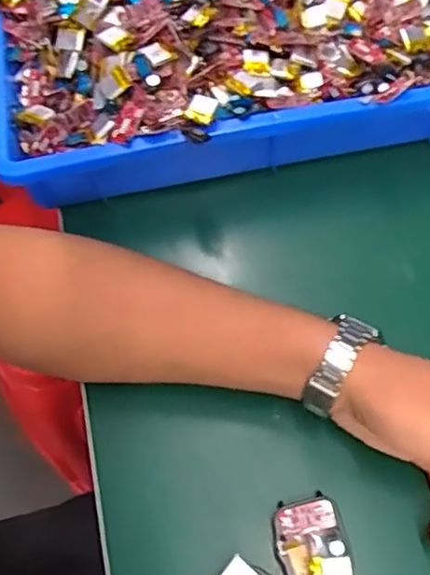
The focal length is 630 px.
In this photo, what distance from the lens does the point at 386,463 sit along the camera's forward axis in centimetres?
37.0

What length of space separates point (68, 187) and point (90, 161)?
33mm

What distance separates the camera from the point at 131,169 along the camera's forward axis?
0.428 m

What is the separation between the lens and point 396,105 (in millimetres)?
419

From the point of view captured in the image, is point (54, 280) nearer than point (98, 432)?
Yes

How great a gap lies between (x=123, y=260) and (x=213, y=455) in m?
0.131

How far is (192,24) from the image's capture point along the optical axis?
43.5cm

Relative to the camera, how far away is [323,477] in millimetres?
377

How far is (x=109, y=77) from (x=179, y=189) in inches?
3.63

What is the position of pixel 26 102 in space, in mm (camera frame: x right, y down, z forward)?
(-132, -130, 452)

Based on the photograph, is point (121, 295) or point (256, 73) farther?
point (256, 73)

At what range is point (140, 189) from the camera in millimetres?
458

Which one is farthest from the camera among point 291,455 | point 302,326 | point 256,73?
point 256,73

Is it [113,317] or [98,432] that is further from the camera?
[98,432]

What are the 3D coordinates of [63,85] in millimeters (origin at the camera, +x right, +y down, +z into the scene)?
(-106, -142, 449)

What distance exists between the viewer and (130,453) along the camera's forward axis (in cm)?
39.8

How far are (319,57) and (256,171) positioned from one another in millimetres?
92

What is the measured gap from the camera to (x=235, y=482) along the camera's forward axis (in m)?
0.388

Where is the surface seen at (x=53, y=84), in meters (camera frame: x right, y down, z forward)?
(-0.114, -0.143, 0.453)

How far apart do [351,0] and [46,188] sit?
0.266 metres

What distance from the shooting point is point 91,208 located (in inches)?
18.56

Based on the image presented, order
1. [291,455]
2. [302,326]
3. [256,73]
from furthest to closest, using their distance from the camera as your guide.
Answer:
[256,73], [291,455], [302,326]

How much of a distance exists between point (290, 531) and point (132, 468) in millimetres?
106
